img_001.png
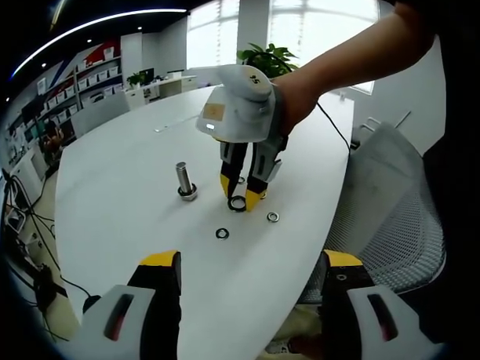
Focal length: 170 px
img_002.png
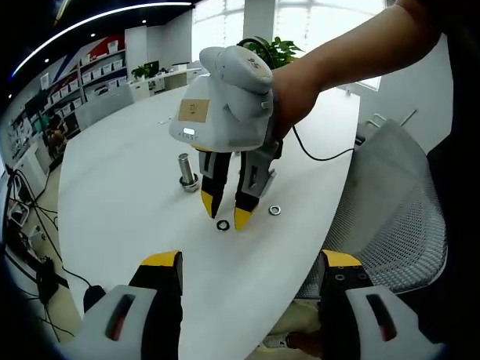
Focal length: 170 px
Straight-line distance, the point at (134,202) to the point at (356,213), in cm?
40.3cm.
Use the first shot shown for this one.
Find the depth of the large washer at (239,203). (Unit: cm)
27.9cm.
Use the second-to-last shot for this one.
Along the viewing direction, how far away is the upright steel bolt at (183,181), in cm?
25.8cm.
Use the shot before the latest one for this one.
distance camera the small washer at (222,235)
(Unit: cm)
23.1cm.
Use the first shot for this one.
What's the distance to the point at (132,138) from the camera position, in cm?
49.2cm.
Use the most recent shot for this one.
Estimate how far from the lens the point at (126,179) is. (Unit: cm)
30.7cm.
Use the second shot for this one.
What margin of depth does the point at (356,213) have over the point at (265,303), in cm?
8.5cm.
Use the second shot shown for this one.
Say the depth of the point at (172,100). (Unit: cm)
74.2cm.
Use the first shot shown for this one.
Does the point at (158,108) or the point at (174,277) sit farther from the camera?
The point at (158,108).
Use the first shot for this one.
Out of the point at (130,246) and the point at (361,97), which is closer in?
The point at (130,246).
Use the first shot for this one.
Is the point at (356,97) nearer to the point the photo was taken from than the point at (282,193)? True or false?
False.
